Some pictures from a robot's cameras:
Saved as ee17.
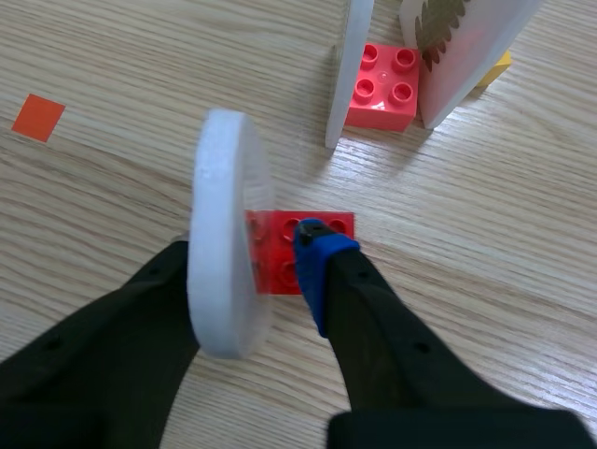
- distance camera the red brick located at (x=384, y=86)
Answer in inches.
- 6.4 inches
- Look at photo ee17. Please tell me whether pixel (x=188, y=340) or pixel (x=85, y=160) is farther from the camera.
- Pixel (x=85, y=160)
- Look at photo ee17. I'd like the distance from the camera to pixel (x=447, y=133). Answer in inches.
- 7.1 inches
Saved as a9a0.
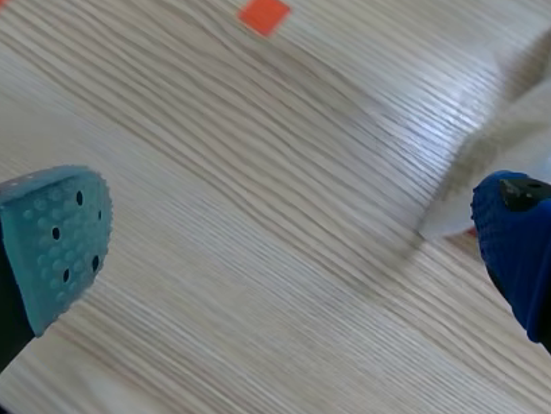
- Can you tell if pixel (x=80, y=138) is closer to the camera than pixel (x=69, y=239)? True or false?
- False
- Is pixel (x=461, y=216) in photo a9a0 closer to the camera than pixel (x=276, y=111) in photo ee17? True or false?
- False
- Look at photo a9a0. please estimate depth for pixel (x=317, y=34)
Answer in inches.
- 10.1 inches
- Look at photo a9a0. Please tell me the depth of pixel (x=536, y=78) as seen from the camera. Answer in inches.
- 9.6 inches
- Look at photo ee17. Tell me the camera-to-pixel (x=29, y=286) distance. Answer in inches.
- 6.5 inches
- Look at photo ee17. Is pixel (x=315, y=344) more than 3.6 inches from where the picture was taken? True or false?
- True
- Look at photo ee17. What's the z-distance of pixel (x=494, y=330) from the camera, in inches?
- 6.6 inches
